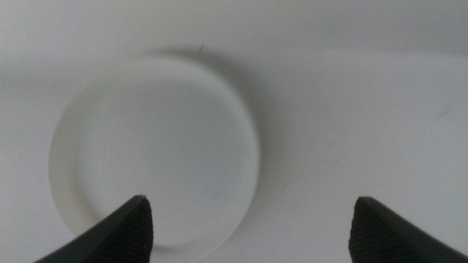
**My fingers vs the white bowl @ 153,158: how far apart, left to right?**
left by 8.0 cm

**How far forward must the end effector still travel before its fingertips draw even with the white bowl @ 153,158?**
roughly 17.1 cm

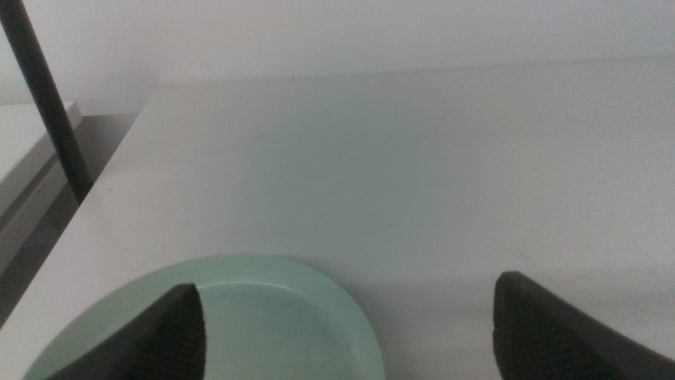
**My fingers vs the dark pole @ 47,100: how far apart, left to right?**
left by 23.4 cm

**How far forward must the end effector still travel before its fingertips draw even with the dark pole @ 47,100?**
roughly 28.3 cm

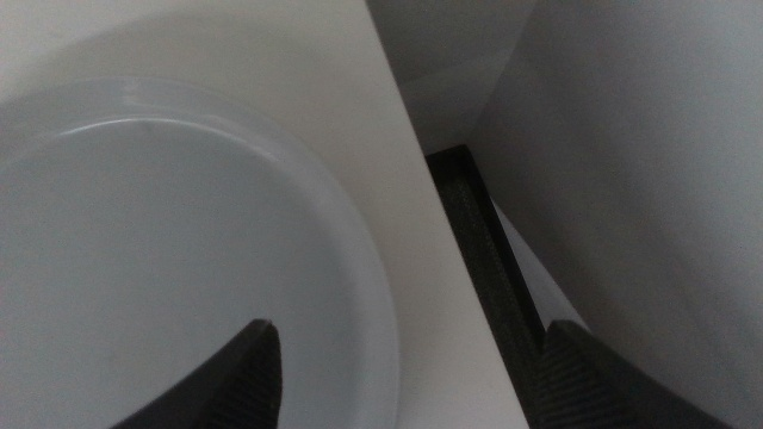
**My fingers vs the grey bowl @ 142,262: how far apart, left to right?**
left by 9.5 cm

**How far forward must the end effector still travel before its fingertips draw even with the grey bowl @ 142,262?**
roughly 8.0 cm

